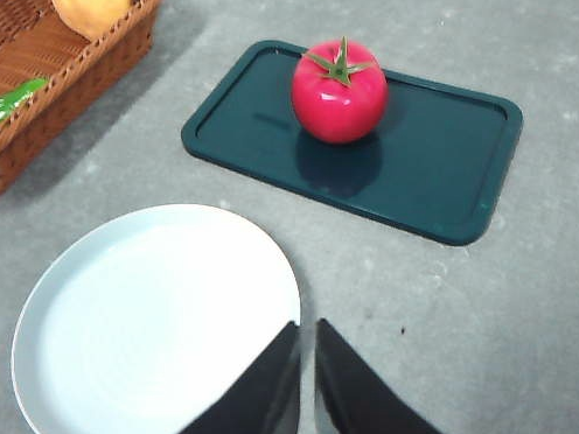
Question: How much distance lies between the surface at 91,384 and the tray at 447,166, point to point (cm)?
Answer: 30.6cm

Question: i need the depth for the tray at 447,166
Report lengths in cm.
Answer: 42.5cm

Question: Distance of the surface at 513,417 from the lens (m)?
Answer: 0.313m

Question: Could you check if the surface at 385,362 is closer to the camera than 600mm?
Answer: Yes

